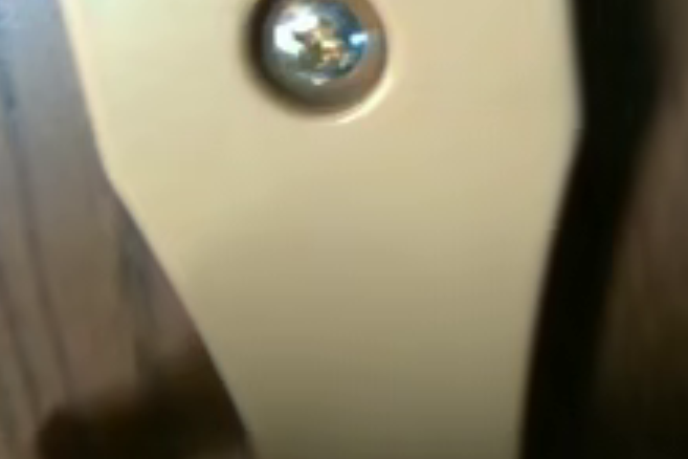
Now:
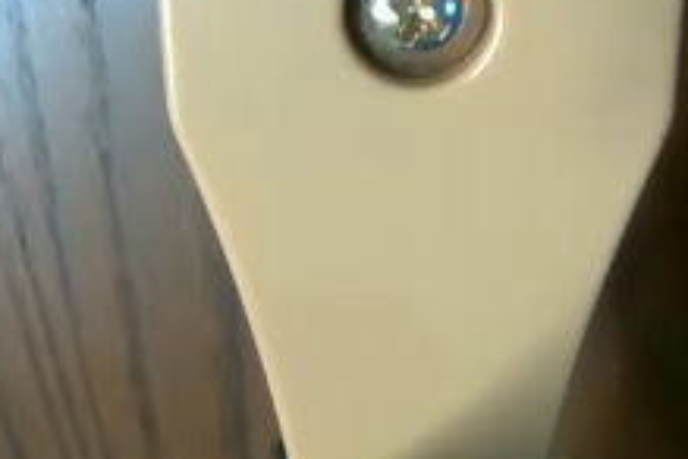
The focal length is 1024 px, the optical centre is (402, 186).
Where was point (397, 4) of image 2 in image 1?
moved
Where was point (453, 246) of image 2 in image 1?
moved
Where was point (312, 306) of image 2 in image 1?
moved
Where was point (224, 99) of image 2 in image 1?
moved
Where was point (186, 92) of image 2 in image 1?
moved
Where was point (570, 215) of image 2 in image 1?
moved
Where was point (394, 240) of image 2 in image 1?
moved
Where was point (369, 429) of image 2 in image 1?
moved
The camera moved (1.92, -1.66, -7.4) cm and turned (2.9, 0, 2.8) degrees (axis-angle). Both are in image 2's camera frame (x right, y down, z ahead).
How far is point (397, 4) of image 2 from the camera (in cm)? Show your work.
Match in image 1: it moved, so can't triangulate
Estimated depth ≈ 6.5 cm
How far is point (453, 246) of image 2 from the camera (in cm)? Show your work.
Match in image 1: it moved, so can't triangulate
Estimated depth ≈ 7.1 cm
